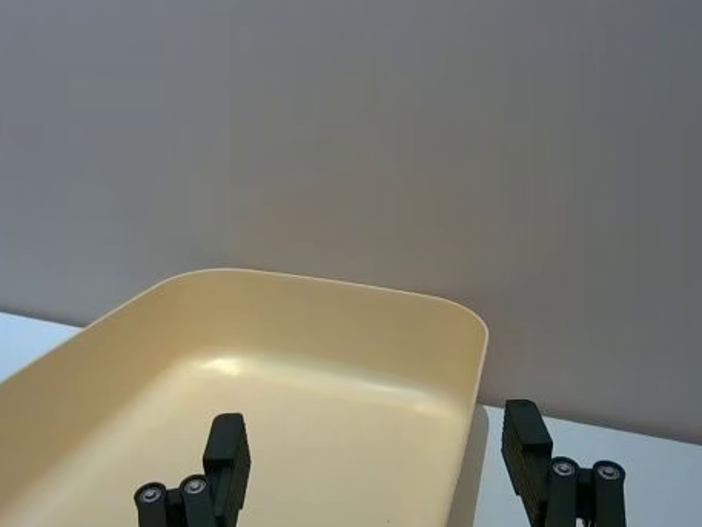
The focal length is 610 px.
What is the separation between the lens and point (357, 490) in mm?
370

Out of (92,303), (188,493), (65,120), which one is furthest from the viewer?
(92,303)

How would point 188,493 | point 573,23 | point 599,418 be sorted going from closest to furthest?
point 188,493, point 573,23, point 599,418

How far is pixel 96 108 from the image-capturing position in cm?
46.4

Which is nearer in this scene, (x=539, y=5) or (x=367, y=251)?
(x=539, y=5)

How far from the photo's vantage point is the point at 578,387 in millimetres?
422

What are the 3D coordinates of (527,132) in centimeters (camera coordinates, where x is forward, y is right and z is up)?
(36.5, 10.6, 7.8)

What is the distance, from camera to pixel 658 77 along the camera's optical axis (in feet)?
1.08

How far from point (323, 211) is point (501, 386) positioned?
18.3cm

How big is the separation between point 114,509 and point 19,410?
80 millimetres

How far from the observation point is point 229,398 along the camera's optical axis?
455 mm

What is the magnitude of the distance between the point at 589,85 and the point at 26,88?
408mm

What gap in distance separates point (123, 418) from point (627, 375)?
0.35m

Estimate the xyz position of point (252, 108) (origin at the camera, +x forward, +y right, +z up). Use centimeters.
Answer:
(42.1, -6.7, 10.6)

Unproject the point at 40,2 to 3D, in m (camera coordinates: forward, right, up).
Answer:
(0.441, -0.220, 0.185)

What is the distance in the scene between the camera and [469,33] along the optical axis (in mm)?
354

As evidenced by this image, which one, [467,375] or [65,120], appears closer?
[467,375]

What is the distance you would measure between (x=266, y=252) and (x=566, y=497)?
0.35 m

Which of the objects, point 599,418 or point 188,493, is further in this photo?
point 599,418

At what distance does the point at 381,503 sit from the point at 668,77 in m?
0.29

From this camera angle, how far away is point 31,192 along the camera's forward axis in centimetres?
52.0

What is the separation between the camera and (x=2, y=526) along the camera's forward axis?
330 millimetres

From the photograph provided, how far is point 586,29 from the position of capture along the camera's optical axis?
33.3 cm
